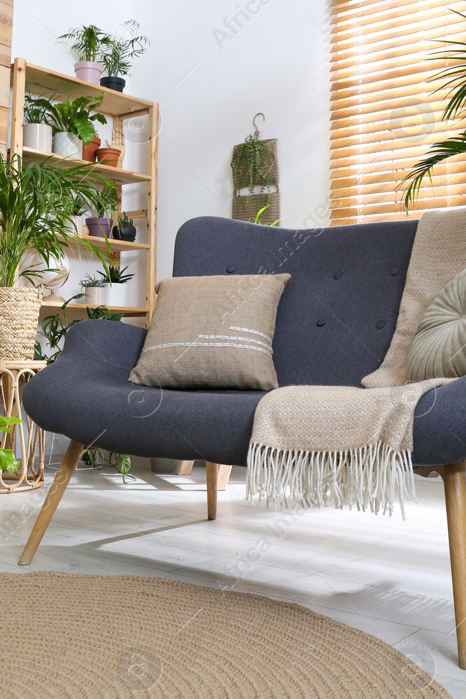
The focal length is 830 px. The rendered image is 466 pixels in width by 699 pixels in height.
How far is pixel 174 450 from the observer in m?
1.71

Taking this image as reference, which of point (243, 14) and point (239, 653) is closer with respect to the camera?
point (239, 653)

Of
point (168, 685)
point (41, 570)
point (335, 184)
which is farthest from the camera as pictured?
point (335, 184)

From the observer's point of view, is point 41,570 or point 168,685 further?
point 41,570

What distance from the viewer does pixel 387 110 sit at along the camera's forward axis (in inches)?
137

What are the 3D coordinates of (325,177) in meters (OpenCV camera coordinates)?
(0.42, -0.78, 3.69)

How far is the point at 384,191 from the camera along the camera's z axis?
137 inches

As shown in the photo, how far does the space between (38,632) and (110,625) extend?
0.12 m

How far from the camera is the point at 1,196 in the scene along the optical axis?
306 centimetres

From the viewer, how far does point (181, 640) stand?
1.48 meters

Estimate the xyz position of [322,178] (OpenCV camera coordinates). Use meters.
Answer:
(0.41, -0.77, 3.70)

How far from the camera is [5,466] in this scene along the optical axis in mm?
2870

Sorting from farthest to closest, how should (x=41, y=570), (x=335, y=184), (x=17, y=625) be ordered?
1. (x=335, y=184)
2. (x=41, y=570)
3. (x=17, y=625)

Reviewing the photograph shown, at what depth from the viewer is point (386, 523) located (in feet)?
8.46

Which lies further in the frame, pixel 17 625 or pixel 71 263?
pixel 71 263

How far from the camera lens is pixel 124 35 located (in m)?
4.48

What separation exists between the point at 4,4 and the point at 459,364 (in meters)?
2.77

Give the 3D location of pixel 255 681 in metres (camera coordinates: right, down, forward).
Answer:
(0.03, 0.49, 1.31)

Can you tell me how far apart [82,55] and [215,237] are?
2.19 meters

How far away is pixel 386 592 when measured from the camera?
182 centimetres

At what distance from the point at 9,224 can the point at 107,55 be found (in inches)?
60.4

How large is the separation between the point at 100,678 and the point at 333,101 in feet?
9.56

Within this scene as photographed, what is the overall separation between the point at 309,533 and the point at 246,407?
915 mm
